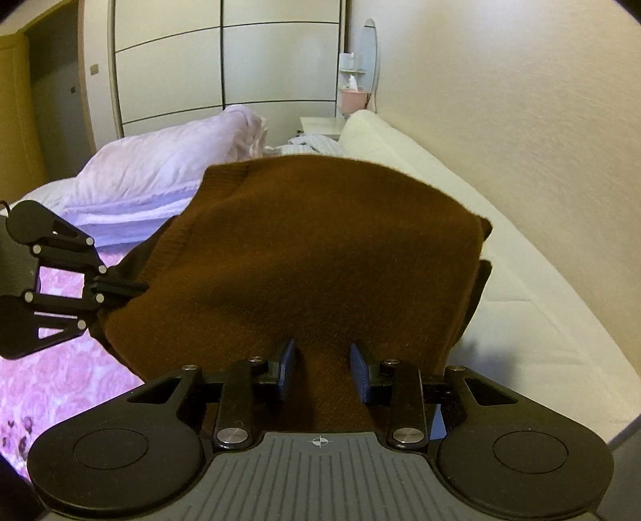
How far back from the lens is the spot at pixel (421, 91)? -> Approximately 825 mm
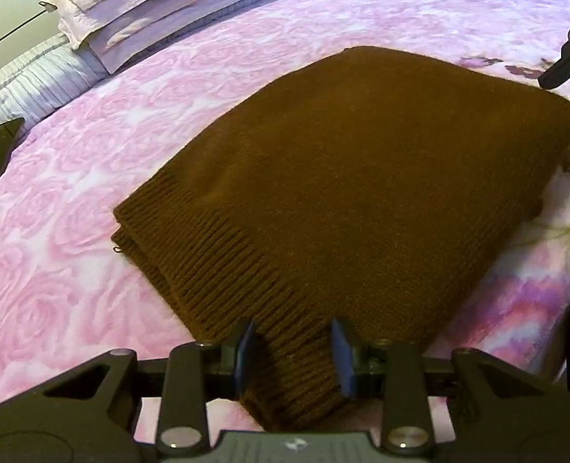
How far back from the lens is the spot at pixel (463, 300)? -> Approximately 153 mm
